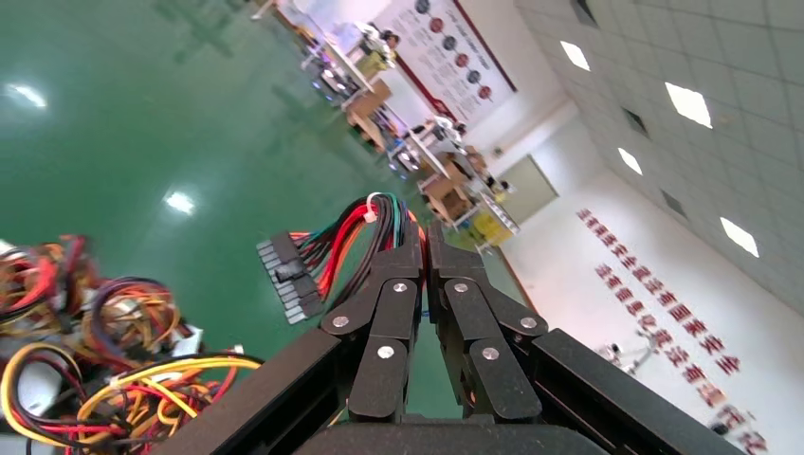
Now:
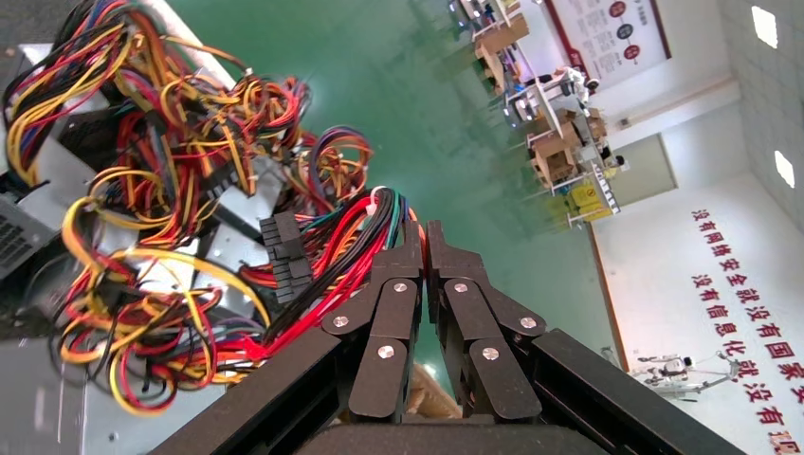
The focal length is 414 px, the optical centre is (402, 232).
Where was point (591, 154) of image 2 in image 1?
[479, 186]
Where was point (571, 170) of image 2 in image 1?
[465, 204]
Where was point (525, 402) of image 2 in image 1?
on the gripper
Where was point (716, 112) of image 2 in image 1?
[566, 126]
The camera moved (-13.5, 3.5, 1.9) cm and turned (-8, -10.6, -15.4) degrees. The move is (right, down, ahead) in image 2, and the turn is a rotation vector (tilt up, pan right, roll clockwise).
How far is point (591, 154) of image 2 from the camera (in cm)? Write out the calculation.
In image 1: (479, 186)
Lens distortion: small
Without the rotation = (479, 186) rotated by (8, 10.6, 15.4) degrees = (583, 157)
Parallax in x = 583 - 591 = -8 px, too small to triangulate
Depth ≈ 544.2 cm
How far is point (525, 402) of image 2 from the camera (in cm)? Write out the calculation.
In image 1: it moves with the camera, so can't triangulate
Depth ≈ 8.2 cm
